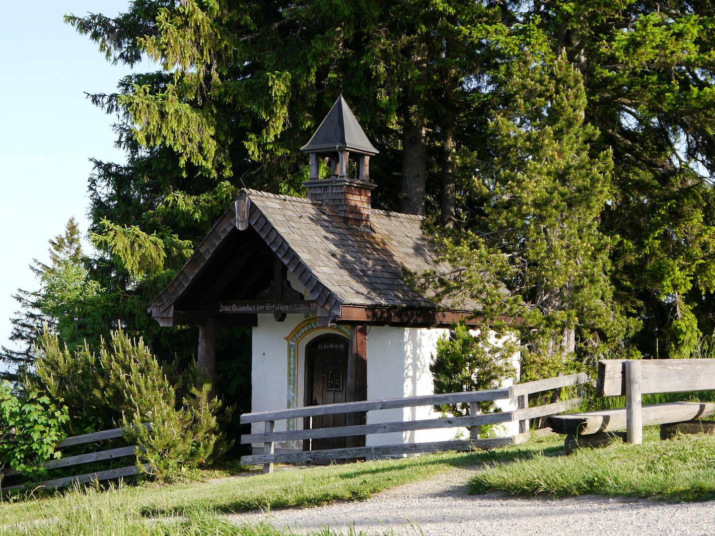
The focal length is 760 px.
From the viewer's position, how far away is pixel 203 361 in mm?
14960

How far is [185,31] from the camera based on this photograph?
60.6 feet

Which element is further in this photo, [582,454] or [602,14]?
[602,14]

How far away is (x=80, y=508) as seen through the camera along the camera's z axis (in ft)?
25.9

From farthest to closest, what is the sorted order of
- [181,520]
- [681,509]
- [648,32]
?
[648,32]
[181,520]
[681,509]

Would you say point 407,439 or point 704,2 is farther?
point 704,2

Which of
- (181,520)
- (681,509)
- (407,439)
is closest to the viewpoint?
(681,509)

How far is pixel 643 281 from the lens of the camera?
755 inches

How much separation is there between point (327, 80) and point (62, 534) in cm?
1537

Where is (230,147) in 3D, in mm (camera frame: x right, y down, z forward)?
(-3651, -3467, 21808)

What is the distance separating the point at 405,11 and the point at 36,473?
14.3m

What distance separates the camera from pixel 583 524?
6.12 metres

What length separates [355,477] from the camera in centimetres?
952

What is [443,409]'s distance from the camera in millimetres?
12560

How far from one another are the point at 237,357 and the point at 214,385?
17.1ft

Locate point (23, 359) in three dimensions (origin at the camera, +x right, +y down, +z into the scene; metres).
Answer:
(-12.73, 3.49, 29.06)

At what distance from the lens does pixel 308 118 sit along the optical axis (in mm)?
20088

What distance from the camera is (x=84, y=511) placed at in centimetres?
780

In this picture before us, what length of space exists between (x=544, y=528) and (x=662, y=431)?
383 centimetres

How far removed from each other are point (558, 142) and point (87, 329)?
515 inches

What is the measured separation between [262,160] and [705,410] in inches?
540

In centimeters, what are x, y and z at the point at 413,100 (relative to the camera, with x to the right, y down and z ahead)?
(159, -471, 2140)

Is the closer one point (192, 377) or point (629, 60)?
point (192, 377)
